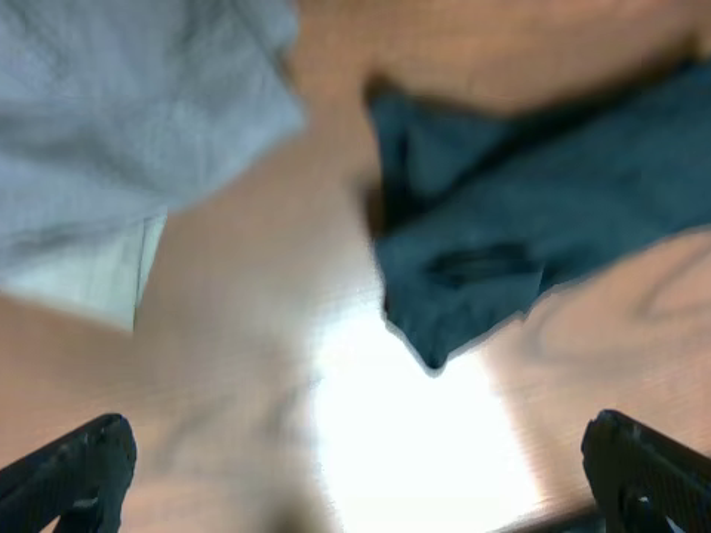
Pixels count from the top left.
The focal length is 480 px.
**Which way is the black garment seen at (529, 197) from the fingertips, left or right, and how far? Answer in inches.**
right by 4.2 inches

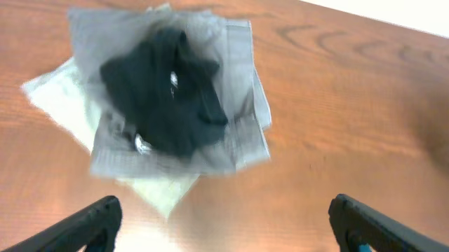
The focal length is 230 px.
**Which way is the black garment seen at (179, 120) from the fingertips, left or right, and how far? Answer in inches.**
left by 2.3 inches

